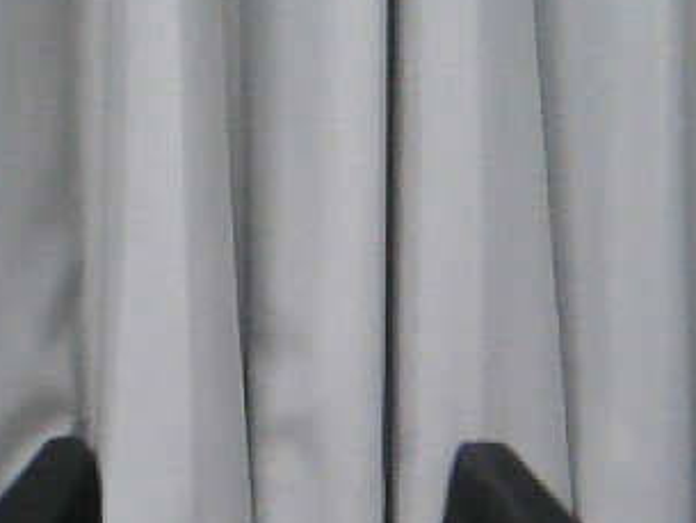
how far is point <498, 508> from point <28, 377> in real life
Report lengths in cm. 59.4 cm
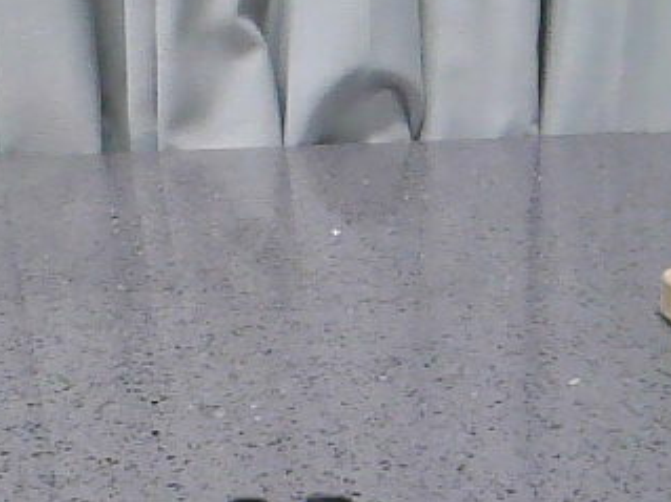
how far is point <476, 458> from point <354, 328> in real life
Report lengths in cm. 11.4 cm
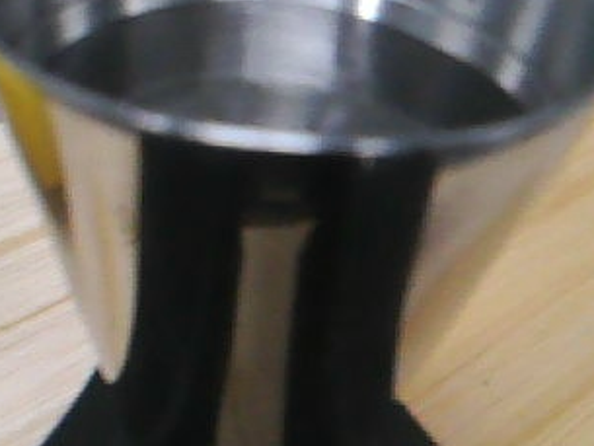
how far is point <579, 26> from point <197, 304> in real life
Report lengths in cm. 4.5 cm
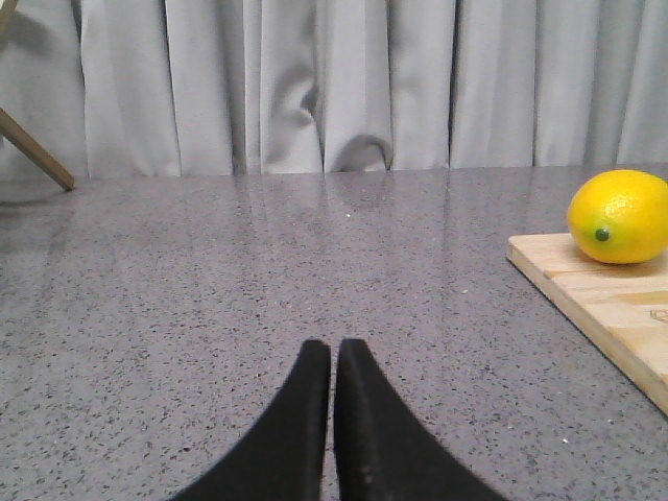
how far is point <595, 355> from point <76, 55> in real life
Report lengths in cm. 68.6 cm
